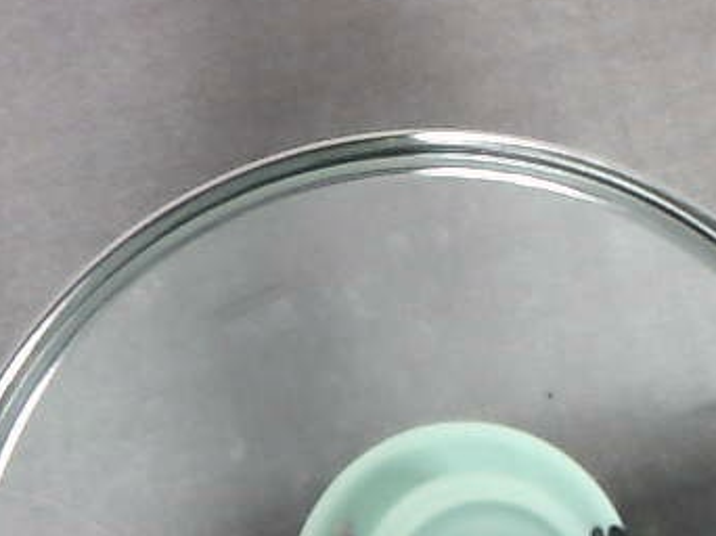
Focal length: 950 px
> Order the spot at pixel (x=574, y=514) and the spot at pixel (x=614, y=325) by distance to the camera: which is closest?
I'd say the spot at pixel (x=574, y=514).
> Where along the depth axis is the spot at pixel (x=650, y=59), counting from the camera?
Roughly 41.6cm from the viewpoint.
> From the camera, how far is the spot at pixel (x=677, y=323)?
Approximately 37.5cm.
> What's the distance to the spot at pixel (x=612, y=403) from the camera position?
About 36.5cm from the camera.
> What distance separates the spot at pixel (x=532, y=369) from the camera?
Somewhere near 37.0cm.
